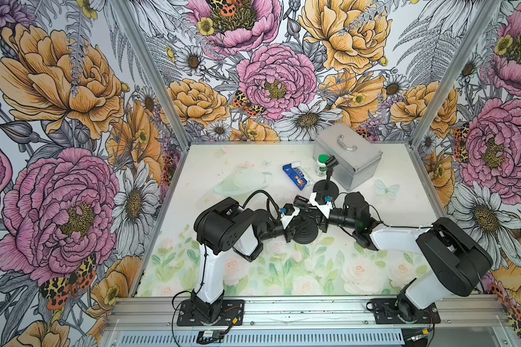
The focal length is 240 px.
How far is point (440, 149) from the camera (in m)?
1.07
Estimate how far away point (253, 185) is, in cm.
107.7
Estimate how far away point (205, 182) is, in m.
1.09
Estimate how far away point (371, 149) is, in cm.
100.4
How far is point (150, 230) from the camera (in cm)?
97.2
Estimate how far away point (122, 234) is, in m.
0.80
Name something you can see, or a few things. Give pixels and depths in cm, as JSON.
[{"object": "white bottle green cap", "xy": [320, 169], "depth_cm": 107.2}, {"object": "blue white bandage packet", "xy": [294, 170], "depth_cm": 107.9}, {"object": "aluminium base rail", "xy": [345, 314], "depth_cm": 76.9}]
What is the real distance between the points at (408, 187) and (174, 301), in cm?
100.0
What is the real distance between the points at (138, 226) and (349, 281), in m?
0.79
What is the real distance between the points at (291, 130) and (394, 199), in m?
0.58
